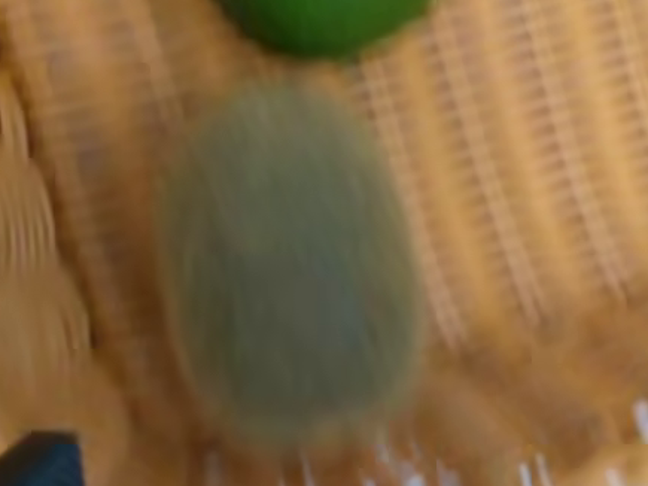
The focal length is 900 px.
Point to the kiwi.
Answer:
[289,266]

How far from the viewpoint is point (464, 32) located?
0.746ft

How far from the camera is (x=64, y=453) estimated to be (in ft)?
0.372

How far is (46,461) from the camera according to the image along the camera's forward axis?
109 millimetres

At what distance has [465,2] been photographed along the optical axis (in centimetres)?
22.8

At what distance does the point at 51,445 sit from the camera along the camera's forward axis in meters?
0.113
